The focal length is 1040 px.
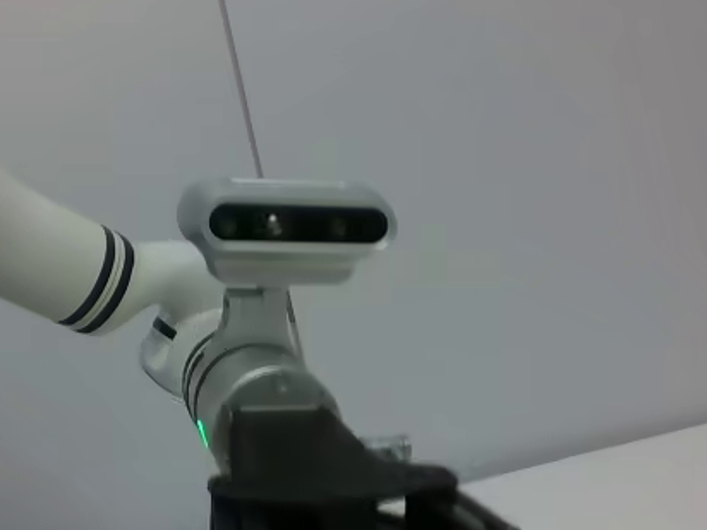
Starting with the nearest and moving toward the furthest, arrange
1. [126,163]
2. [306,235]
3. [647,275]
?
1. [306,235]
2. [126,163]
3. [647,275]

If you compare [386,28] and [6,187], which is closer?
[6,187]

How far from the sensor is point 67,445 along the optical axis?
0.830m

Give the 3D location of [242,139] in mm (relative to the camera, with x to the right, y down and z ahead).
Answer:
(-89, -101, 841)

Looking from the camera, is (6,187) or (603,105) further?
(603,105)

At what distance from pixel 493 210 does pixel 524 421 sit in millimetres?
188

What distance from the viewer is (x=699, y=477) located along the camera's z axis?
2.608 feet

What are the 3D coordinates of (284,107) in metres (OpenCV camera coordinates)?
(-0.056, -0.127, 0.847)

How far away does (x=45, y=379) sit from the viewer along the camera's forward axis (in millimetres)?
822

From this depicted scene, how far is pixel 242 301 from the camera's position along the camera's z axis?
0.513m

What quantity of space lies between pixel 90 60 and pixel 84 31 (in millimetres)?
22

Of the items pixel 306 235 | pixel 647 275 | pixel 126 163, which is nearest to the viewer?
pixel 306 235

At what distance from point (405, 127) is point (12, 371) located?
1.232 feet

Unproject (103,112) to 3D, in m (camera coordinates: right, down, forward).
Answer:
(-0.196, -0.120, 0.817)

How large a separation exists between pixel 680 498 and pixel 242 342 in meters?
0.404

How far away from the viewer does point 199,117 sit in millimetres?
832

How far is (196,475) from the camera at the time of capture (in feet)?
2.799

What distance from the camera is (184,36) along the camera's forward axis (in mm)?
823

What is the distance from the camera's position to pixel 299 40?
843mm

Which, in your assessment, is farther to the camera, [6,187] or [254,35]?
[254,35]

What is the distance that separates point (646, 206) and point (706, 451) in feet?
0.701

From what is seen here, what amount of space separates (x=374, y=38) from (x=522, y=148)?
155 mm

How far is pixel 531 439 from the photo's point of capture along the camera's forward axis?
0.919 metres
